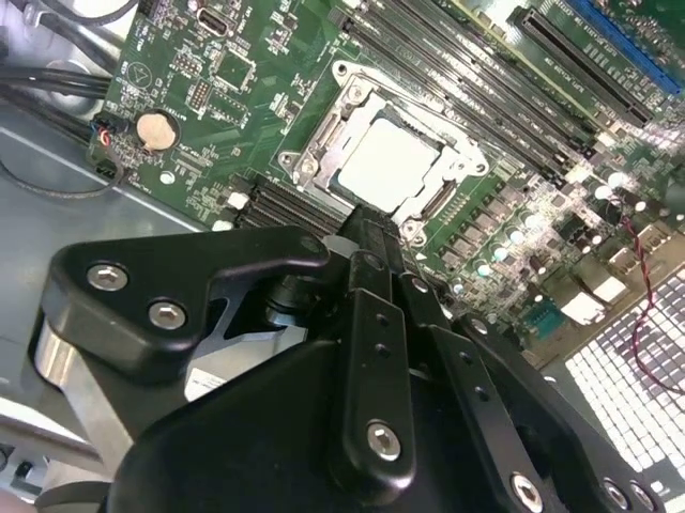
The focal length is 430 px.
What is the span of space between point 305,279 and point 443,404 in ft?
0.148

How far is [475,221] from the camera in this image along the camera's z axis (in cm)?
25.4

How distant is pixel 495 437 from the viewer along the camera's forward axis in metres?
0.074

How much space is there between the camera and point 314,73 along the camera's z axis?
216 millimetres

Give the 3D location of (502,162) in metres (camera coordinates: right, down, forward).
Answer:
(0.092, -0.052, 0.241)

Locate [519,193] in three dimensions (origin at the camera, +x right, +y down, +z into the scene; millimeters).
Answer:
(106, -35, 250)

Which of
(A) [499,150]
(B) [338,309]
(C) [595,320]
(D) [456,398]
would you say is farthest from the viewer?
(C) [595,320]

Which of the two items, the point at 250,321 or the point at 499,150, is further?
the point at 499,150

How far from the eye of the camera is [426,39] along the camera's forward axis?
0.675ft

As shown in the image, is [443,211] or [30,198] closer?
[30,198]

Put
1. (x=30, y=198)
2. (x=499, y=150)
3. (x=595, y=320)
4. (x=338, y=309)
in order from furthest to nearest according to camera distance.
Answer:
1. (x=595, y=320)
2. (x=499, y=150)
3. (x=30, y=198)
4. (x=338, y=309)

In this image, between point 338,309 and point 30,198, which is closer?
point 338,309

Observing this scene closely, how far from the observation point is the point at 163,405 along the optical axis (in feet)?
0.222

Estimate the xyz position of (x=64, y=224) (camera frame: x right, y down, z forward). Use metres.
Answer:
(-0.131, -0.013, 0.199)

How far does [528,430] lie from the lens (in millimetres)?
97

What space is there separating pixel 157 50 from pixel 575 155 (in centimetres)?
22.5

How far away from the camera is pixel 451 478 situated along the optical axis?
0.070 m

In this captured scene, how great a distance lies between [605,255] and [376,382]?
0.244 meters

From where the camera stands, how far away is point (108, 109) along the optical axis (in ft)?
0.739

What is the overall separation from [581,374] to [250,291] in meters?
0.235

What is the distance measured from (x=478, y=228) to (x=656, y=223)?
0.346 ft

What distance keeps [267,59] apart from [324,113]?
0.039 metres

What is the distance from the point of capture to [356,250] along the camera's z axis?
0.448 ft
